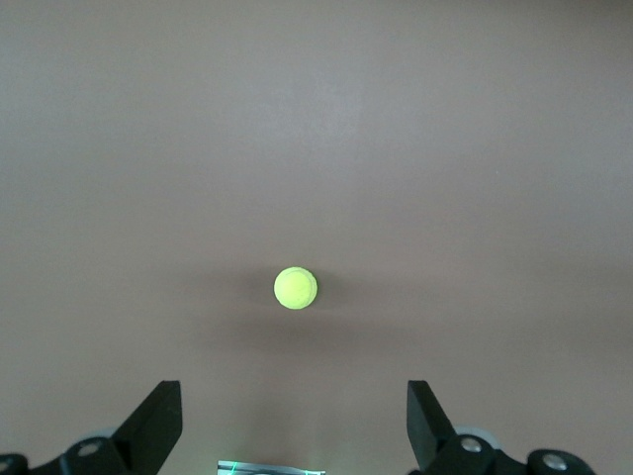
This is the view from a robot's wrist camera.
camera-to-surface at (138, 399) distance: 0.665 m
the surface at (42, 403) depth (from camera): 0.668 m
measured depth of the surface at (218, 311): 0.636 m
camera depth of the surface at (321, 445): 0.678 m
